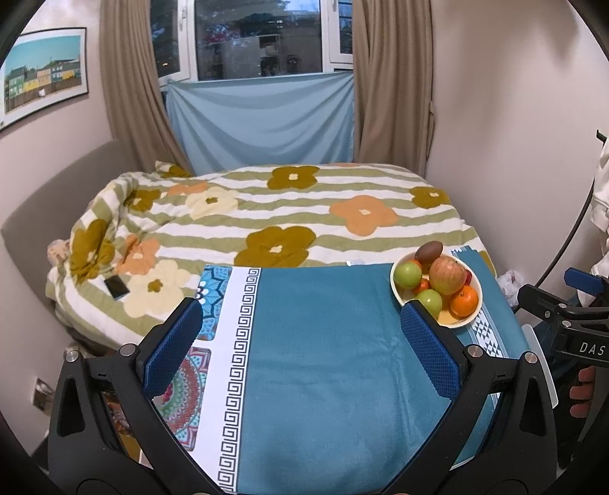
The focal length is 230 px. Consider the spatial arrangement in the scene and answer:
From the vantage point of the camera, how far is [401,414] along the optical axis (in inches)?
9.16

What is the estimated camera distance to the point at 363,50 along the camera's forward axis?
1.048 meters

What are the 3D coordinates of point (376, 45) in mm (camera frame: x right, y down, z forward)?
(429, -1088, 987)

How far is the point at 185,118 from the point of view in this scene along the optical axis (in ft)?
4.437

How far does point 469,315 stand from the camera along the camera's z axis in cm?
32.4

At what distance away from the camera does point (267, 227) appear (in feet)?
2.981

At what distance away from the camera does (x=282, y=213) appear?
0.978m

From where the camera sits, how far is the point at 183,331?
0.084 meters

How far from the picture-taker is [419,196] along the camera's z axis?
41.48 inches

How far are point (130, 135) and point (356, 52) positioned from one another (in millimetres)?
1624

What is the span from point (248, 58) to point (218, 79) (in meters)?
0.247

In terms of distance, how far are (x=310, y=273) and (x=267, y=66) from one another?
1425mm

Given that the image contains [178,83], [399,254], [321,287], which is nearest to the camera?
[321,287]

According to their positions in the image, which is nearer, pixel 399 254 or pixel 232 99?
pixel 399 254

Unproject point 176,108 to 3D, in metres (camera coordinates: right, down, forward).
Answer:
(-0.880, -0.871, 1.292)

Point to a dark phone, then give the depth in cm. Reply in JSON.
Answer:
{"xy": [117, 286], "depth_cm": 64.9}

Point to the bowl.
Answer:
[455, 321]

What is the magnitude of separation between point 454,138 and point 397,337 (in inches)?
49.08

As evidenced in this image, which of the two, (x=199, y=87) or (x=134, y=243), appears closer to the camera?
(x=134, y=243)
